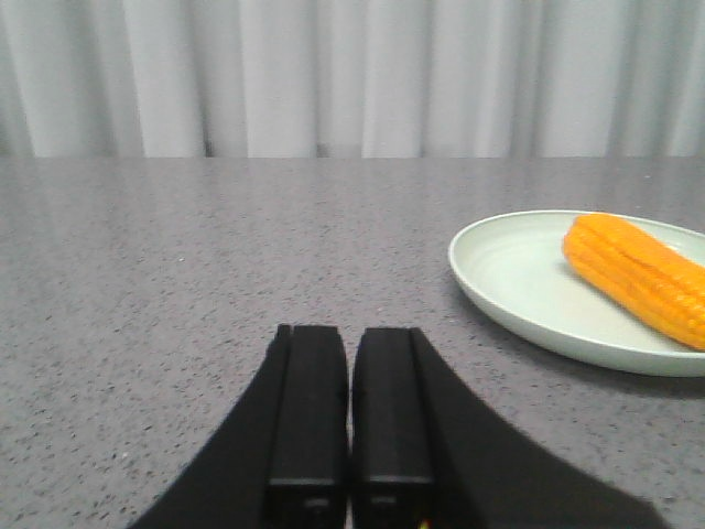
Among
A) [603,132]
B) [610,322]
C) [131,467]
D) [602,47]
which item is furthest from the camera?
[603,132]

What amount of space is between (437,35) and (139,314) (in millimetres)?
495

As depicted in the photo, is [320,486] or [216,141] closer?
[320,486]

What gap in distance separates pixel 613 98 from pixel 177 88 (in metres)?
0.545

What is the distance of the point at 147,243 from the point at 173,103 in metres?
0.306

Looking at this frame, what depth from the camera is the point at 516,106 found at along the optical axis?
69.6 centimetres

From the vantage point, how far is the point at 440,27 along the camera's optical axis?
2.145ft

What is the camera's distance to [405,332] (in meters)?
0.114

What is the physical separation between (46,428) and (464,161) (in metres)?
0.560

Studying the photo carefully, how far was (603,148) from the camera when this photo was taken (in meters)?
0.708

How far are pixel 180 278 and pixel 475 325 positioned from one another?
0.206 meters

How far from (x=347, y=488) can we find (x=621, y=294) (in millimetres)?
298

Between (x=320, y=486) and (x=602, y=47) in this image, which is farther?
(x=602, y=47)

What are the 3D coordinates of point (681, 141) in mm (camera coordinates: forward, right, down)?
(690, 415, -124)

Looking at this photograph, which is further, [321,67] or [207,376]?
[321,67]

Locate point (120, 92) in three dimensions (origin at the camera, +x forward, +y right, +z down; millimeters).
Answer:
(702, -300, -191)

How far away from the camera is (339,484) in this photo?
74mm

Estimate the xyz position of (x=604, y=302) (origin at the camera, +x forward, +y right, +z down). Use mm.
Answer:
(344, 159, 40)

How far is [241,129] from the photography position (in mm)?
728

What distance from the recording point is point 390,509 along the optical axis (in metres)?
0.077

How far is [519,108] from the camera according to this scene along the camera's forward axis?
700 millimetres

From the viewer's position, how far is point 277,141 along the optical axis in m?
0.699

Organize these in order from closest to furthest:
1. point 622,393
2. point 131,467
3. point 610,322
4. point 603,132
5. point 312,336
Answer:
1. point 312,336
2. point 131,467
3. point 622,393
4. point 610,322
5. point 603,132
